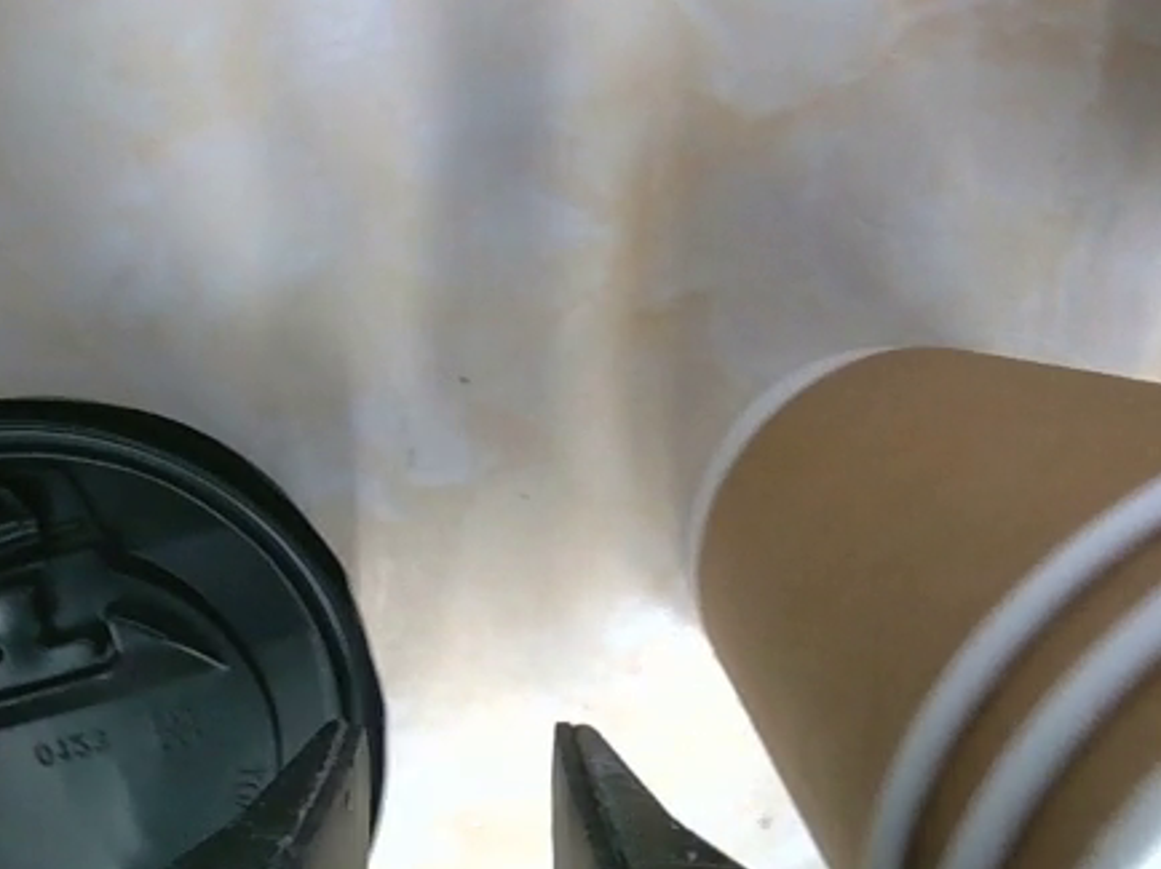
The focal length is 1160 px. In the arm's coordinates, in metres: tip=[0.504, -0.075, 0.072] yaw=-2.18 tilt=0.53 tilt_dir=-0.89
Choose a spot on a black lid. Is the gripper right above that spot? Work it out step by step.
Black lid: pixel (25, 645)
Going straight down, the gripper lands at: (410, 621)
Error right in the image: about -0.057 m
Error up in the image: about 0.009 m (measured parallel to the ground, though from here the point appears below the landing spot)
Image right, in the arm's axes = (cos(yaw), sin(yaw)) = (cos(-2.18), sin(-2.18)) = (-0.572, -0.820)
Image up, in the arm's axes = (-sin(yaw), cos(yaw)) = (0.820, -0.572)
Move = error right * image right + error up * image up = -0.057 * (-0.572, -0.820) + 0.009 * (0.820, -0.572) = (0.040, 0.042) m
Target = tip + move = (0.504, -0.075) + (0.040, 0.042) = (0.544, -0.033) m
Length of the move = sqrt(0.040^2 + 0.042^2) = 0.058 m
Lined up (within 0.02 m)? 0.058 >= 0.02, so no
